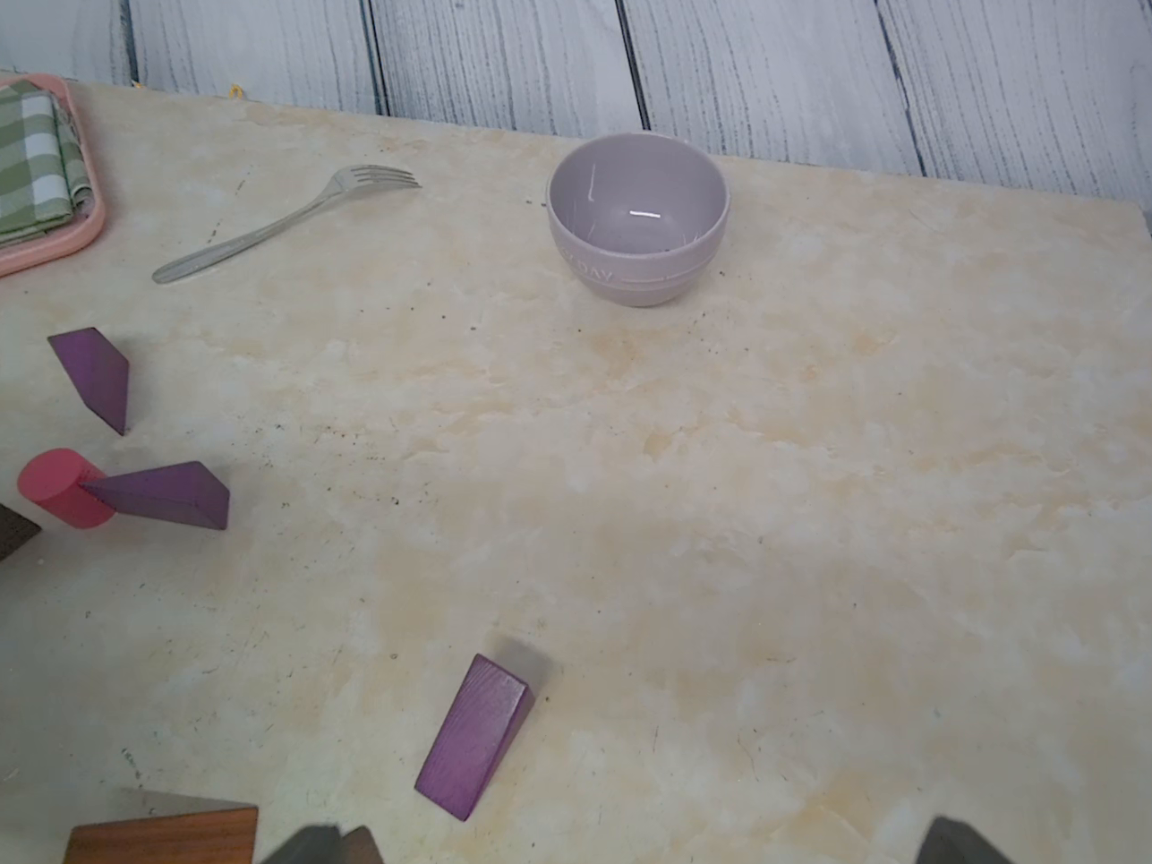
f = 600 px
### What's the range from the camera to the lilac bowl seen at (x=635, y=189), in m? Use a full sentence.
The lilac bowl seen at (x=635, y=189) sits 0.407 m from the camera.

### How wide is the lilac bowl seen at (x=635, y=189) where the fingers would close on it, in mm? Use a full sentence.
The lilac bowl seen at (x=635, y=189) measures 112 mm across.

